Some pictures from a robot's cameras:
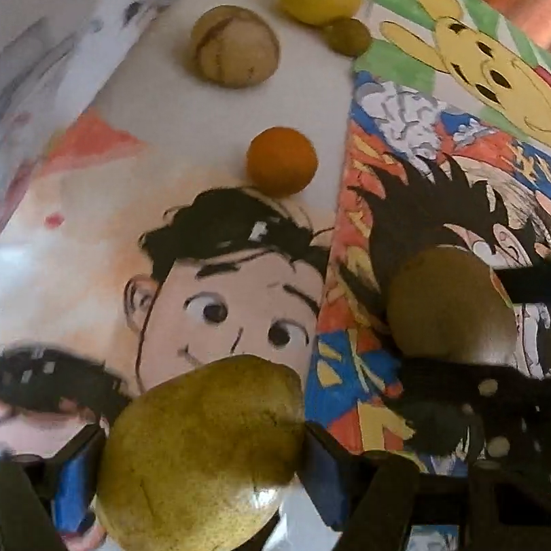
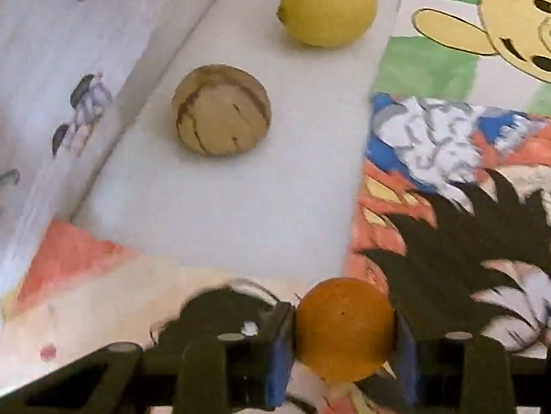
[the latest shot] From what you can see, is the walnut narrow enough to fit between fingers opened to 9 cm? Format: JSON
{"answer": true}
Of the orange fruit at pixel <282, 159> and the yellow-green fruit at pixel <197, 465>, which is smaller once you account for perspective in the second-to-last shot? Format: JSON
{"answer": "orange fruit"}
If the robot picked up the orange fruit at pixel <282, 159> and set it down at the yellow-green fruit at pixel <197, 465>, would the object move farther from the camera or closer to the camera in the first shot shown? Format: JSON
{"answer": "closer"}
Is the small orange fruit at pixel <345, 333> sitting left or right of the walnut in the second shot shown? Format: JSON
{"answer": "right"}
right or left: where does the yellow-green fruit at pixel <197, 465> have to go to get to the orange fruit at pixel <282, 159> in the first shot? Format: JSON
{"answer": "right"}
